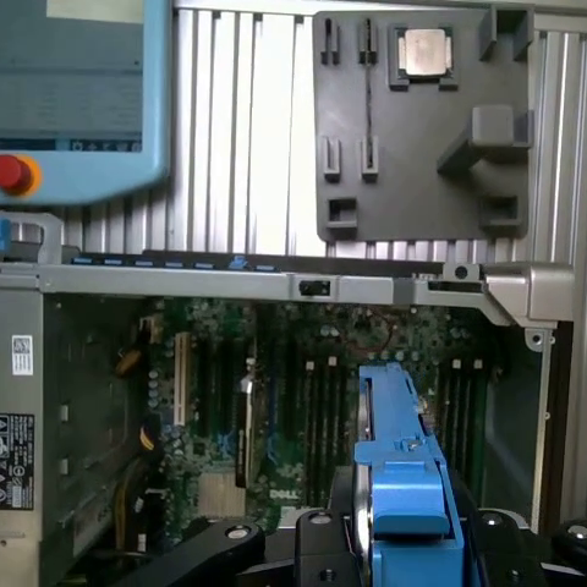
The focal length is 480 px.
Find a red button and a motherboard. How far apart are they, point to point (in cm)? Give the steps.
Red button: at (10, 174), depth ≈ 40.1 cm
Motherboard: at (252, 384), depth ≈ 38.9 cm
Difference across the image ≈ 27.1 cm
Depth difference = 40.1 − 38.9 = 1.2 cm
Straight-line distance = √(difference across the image² + depth difference²) = √(27.1² + 1.2²) = 27.1 cm
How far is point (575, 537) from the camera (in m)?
0.094
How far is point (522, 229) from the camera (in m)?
0.473
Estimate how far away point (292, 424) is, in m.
0.461
